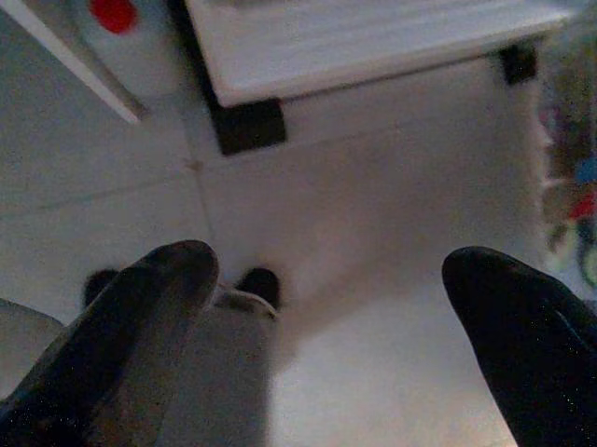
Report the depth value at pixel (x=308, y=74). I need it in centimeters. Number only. 59.3
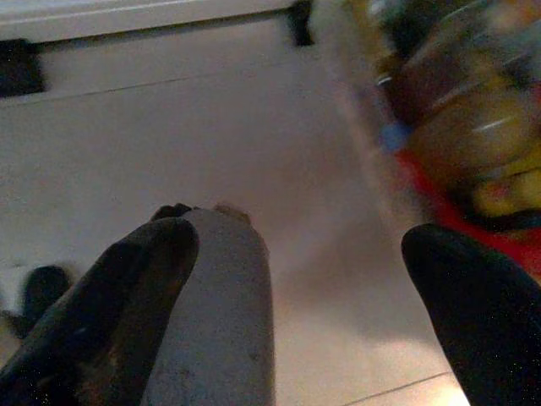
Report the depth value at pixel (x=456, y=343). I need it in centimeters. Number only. 7.6
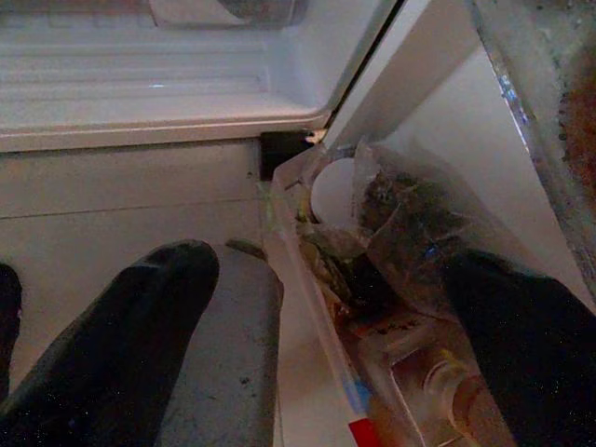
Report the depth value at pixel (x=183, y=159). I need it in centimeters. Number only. 50.4
